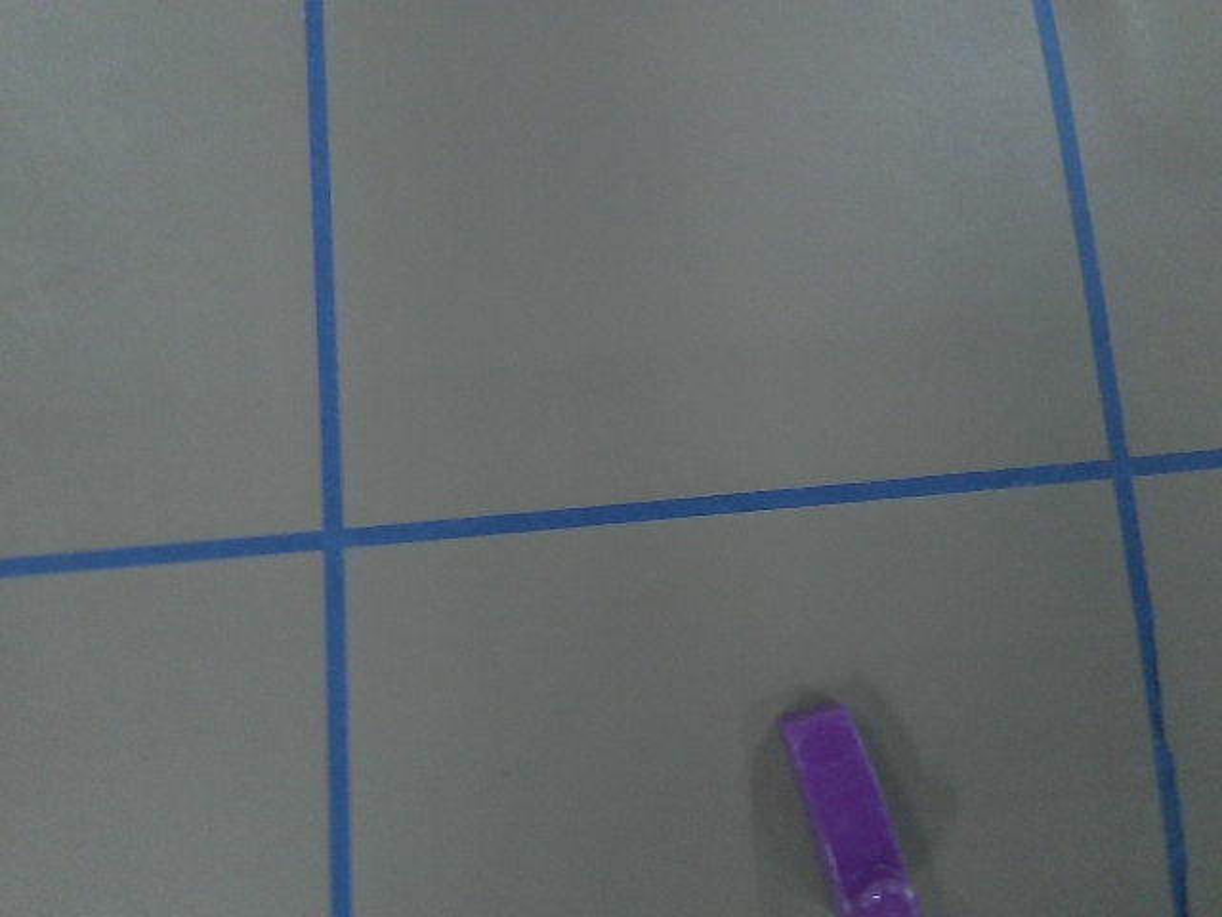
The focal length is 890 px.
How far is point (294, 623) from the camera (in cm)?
41.1
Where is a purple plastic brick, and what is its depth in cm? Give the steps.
Position in the image: (846, 807)
Edges: (814, 829), (884, 806)
Apparent size = sqrt((884 - 814)^2 + (829 - 806)^2) = 74 px
Real size ≈ 3.4 cm
Depth = focal length * real size / apparent size = 890 * 3.4 / 74 = 40.9 cm
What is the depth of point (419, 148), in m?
0.440
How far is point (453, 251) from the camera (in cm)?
43.5
